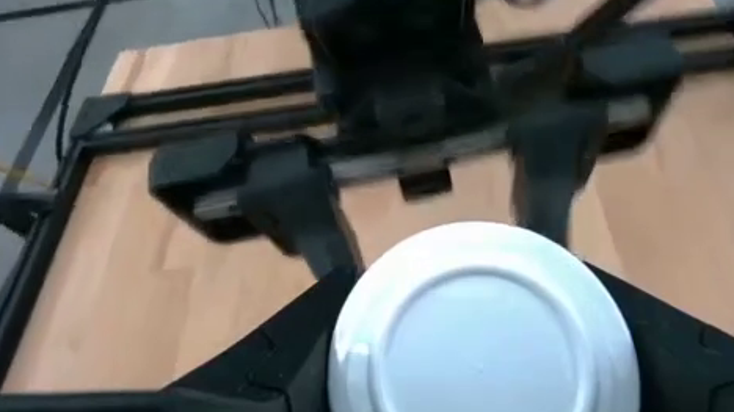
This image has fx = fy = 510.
The surface at [212, 93] vs the surface at [69, 332]: how much deeper into the scene is the first, in centimetres? Leave out the unit. 9
Find the depth of the surface at [582, 137]. (Unit: centimetres) Leave out the unit. 15
distance camera the surface at [253, 57]
(Unit: centimetres) Leave out the unit. 60
Estimate depth: the surface at [16, 201]. (Unit: centimetres) Leave out the unit. 53
